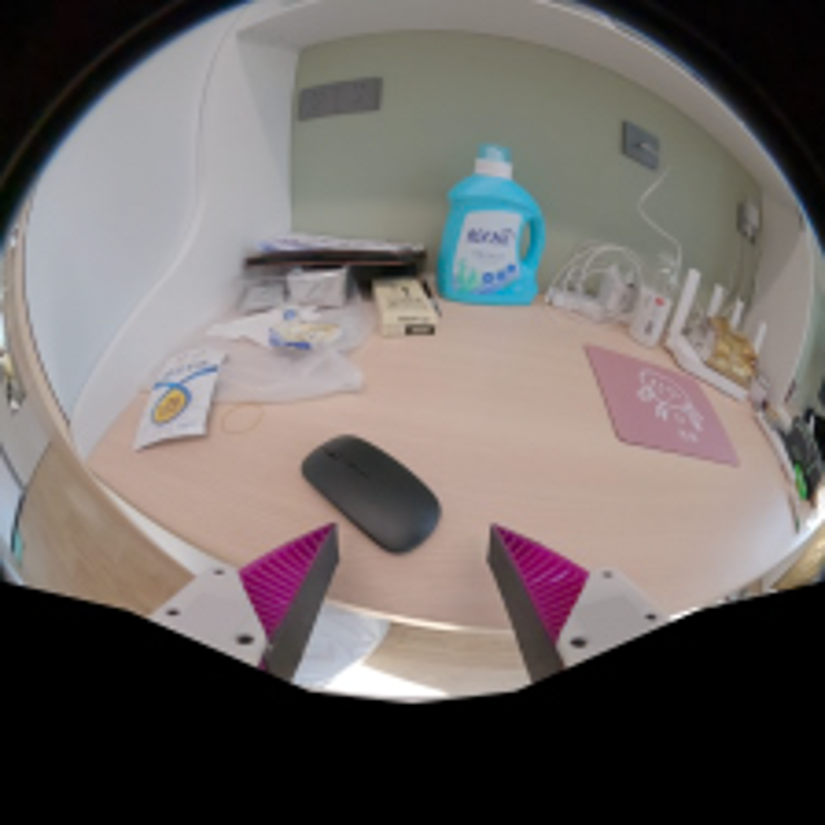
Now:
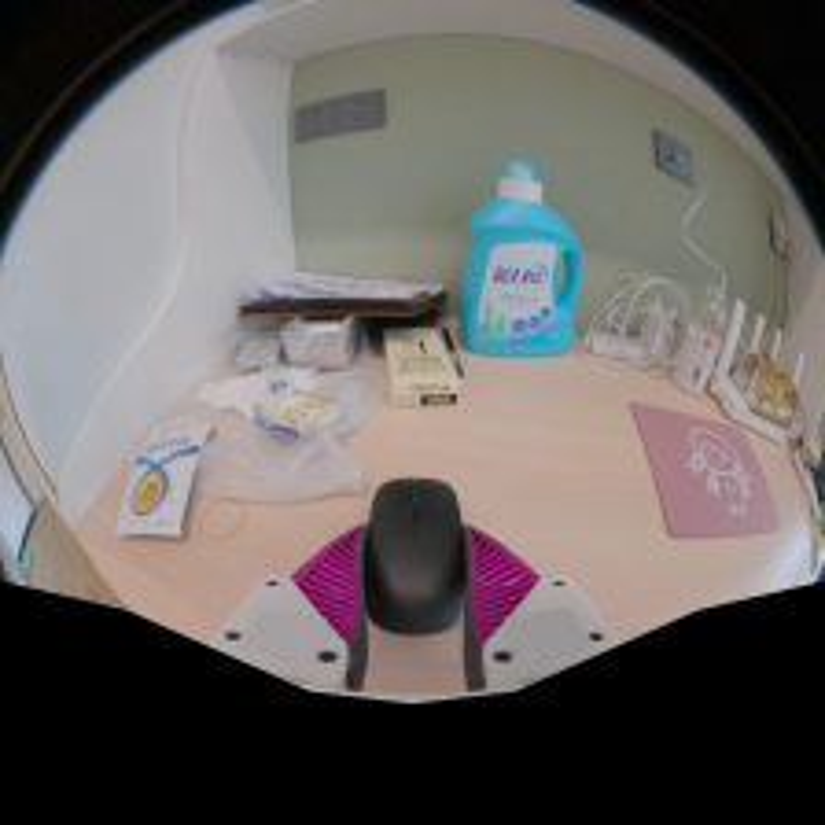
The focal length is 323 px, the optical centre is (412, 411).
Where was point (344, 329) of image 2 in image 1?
[340, 275]
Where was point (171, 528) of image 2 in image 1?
[195, 428]
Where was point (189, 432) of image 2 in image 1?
[206, 357]
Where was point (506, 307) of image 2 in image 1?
[477, 262]
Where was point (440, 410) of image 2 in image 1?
[421, 339]
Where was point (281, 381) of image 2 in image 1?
[292, 310]
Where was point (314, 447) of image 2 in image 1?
[322, 358]
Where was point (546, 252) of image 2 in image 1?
[513, 219]
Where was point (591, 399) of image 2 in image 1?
[548, 338]
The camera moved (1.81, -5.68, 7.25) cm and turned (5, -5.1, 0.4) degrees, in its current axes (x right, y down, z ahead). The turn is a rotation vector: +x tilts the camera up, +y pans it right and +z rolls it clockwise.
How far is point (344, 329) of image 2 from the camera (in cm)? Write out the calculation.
Match in image 1: (340, 275)
Lens distortion: too large to triangulate
Estimated depth ≈ 37.1 cm
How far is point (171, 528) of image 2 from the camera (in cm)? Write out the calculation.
Match in image 1: (195, 428)
Lens distortion: too large to triangulate
Estimated depth ≈ 19.4 cm
